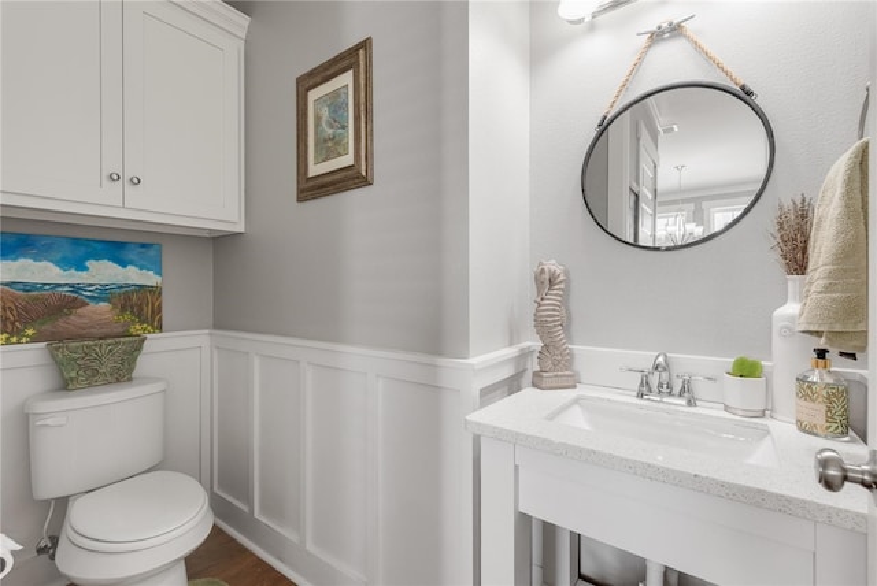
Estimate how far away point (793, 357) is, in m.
0.945
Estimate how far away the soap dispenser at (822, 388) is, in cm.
86.2
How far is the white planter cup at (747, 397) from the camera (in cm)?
99.3
